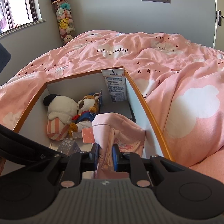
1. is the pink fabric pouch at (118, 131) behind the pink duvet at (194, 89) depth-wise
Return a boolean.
false
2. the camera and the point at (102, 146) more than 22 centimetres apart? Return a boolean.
false
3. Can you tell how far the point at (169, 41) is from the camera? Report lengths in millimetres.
739 millimetres
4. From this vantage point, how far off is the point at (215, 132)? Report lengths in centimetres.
16.0 centimetres
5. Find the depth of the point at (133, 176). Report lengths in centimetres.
6.2 centimetres
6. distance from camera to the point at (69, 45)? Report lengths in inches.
32.8 inches
